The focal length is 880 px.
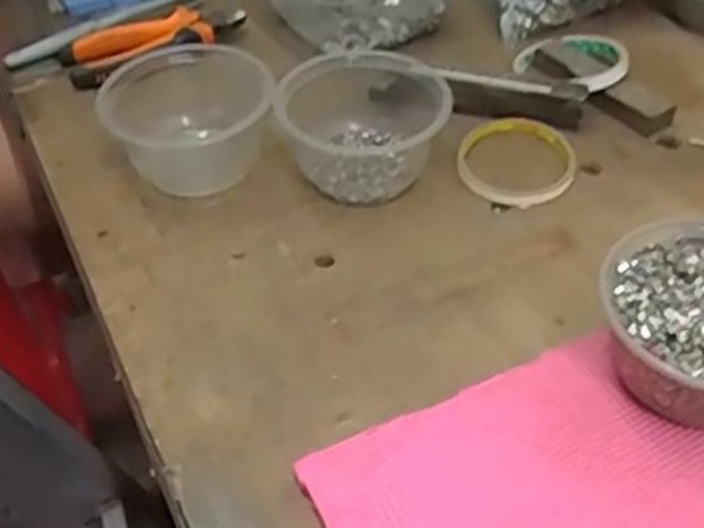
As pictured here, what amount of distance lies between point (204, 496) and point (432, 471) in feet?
0.382

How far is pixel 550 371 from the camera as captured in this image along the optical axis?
18.92 inches

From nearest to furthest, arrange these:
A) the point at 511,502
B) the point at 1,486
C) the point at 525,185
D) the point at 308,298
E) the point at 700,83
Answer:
the point at 511,502, the point at 308,298, the point at 525,185, the point at 700,83, the point at 1,486

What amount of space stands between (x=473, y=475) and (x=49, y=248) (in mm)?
851

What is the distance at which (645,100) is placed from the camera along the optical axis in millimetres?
648

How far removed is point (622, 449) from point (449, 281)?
0.151 m

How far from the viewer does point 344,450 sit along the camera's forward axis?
44.5 centimetres

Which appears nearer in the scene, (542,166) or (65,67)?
(542,166)

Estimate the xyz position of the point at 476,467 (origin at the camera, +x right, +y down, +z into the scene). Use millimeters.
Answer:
(62, 102, 438)

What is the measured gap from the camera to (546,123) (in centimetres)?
64.4

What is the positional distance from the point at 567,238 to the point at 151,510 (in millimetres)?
783

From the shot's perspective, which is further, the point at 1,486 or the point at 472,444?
the point at 1,486

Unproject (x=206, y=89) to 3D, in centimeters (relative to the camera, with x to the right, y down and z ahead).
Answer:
(-10.2, -12.3, 62.0)

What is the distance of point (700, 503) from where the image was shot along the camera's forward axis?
423 millimetres

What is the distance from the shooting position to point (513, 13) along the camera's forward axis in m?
0.732

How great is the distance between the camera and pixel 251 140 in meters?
0.583

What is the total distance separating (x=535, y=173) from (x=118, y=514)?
27.17 inches

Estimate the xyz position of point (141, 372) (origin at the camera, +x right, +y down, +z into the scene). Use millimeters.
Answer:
(-118, 61, 495)

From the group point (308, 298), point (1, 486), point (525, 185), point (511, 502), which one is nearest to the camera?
point (511, 502)

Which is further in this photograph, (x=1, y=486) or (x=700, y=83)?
(x=1, y=486)

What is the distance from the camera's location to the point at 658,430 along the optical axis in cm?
45.1

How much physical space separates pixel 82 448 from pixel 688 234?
684 millimetres

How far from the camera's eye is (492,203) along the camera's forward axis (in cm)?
59.4
